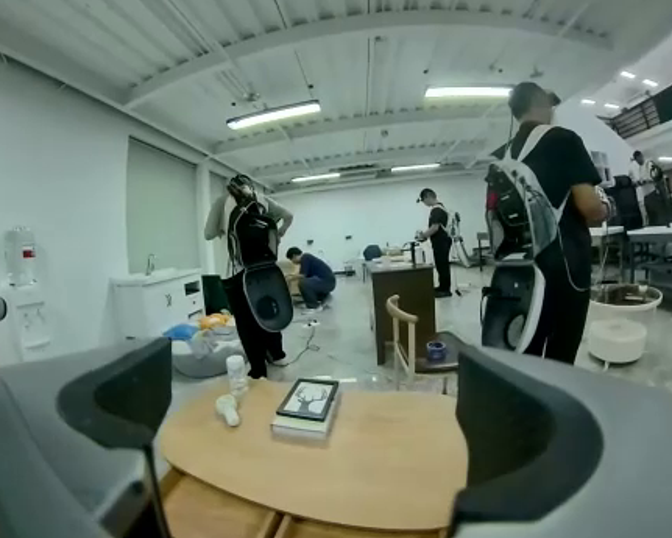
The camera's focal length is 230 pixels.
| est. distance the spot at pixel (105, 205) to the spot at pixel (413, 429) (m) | 3.05 |
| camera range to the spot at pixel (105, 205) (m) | 1.74 |
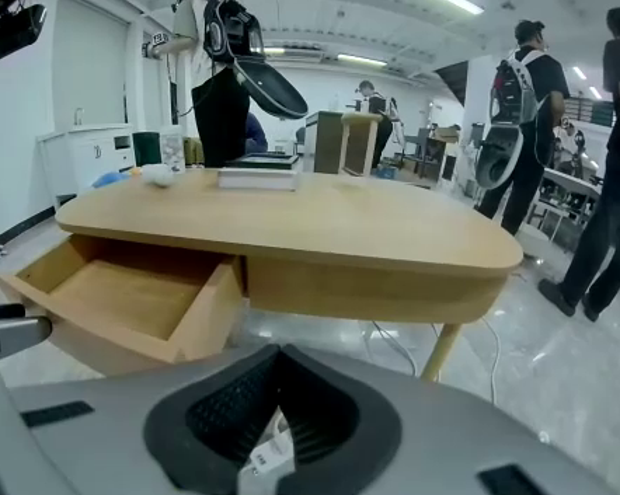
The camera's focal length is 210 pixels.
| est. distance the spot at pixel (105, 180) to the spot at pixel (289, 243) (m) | 2.06 |
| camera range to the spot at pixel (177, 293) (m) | 0.28 |
